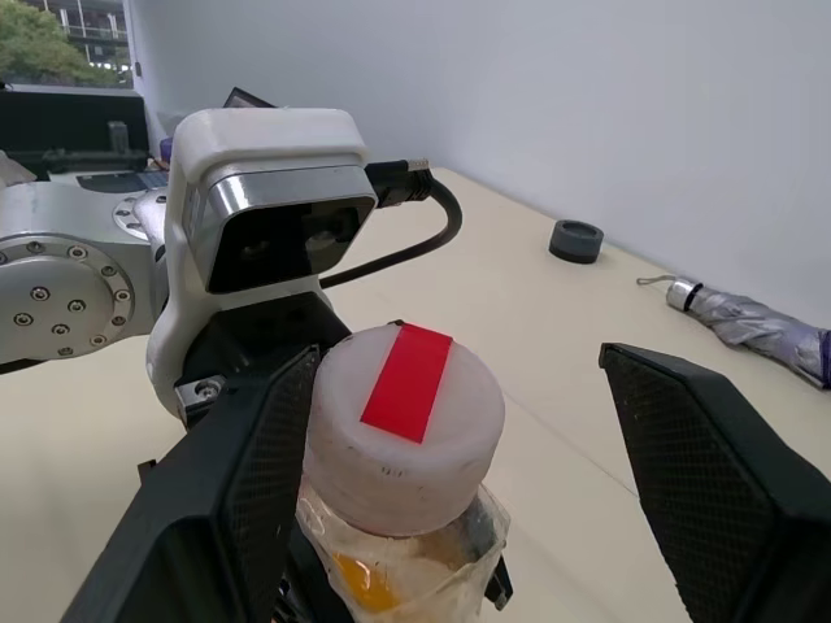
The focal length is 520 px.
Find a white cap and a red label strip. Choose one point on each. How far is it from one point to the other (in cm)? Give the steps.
White cap: pixel (391, 486), depth ≈ 9.7 cm
Red label strip: pixel (399, 405), depth ≈ 10.3 cm
Gap in the image plane ≈ 1.4 cm
Depth gap = 10.3 − 9.7 = 0.6 cm
Straight-line distance = √(gap in the image plane² + depth gap²) = √(1.4² + 0.6²) = 1.5 cm
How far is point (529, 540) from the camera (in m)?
0.293
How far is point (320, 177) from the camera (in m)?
0.130
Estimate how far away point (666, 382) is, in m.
0.080
